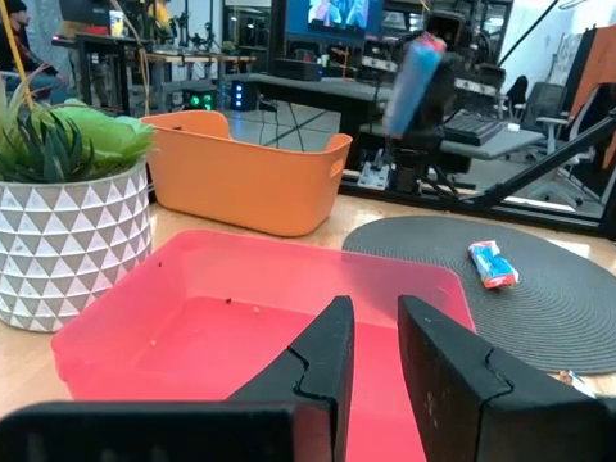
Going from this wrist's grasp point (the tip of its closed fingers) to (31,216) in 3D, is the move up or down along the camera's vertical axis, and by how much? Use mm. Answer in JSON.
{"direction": "up", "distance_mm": 31}

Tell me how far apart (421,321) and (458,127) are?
1.114m

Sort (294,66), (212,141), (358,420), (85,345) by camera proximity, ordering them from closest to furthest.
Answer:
(358,420)
(85,345)
(212,141)
(294,66)

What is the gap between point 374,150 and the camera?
3.444 feet

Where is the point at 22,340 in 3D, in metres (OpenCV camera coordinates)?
(-0.225, 0.087, 0.339)

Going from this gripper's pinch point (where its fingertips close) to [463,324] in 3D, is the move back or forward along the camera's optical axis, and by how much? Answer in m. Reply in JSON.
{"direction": "forward", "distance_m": 0.195}

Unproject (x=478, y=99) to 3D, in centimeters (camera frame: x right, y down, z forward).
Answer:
(21.1, -16.3, 50.2)

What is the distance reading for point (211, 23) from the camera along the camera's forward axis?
4219 millimetres

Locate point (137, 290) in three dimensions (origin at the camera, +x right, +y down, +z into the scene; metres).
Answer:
(-0.127, 0.045, 0.320)

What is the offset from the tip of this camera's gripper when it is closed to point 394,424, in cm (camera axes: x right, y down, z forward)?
(2.8, 8.0, 10.3)

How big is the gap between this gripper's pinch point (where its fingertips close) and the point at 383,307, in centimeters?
28.8

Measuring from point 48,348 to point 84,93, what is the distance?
404.6 centimetres

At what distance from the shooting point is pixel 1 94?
304mm

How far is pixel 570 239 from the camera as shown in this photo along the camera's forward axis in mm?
669

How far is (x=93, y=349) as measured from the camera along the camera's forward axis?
0.272 meters

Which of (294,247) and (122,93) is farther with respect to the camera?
(122,93)

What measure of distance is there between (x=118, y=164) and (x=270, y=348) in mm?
197

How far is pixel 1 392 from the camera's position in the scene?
29.2 centimetres

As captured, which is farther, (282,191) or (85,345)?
(282,191)

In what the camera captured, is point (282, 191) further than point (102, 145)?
Yes

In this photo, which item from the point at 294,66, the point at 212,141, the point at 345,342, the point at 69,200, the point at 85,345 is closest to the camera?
the point at 345,342

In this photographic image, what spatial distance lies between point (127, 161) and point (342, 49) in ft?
4.004

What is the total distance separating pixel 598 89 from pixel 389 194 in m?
3.409

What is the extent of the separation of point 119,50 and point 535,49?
423.7 centimetres

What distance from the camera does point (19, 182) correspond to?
313 millimetres

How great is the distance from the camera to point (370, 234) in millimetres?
598

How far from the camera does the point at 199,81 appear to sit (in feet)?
14.636
